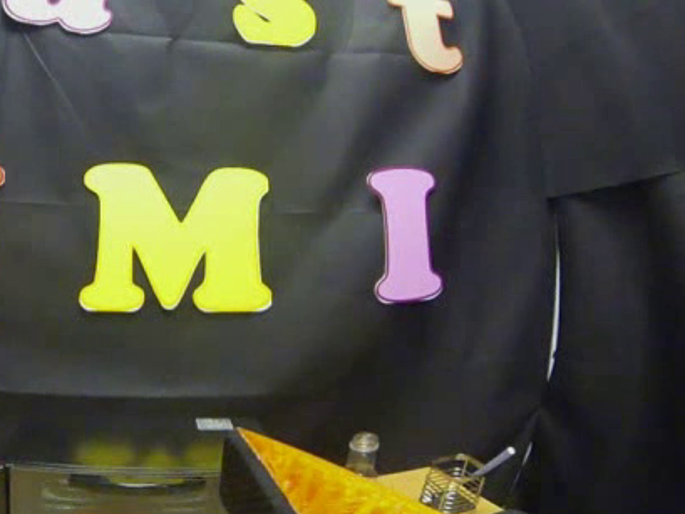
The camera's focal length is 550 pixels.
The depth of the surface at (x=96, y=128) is 840 mm.
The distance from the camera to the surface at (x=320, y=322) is 968 mm.
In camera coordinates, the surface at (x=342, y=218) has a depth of 1011 mm.
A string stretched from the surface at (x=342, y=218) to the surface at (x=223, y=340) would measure 334 mm.
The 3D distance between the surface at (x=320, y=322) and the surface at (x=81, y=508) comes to 578 mm.
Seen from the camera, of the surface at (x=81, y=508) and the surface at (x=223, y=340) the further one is the surface at (x=223, y=340).
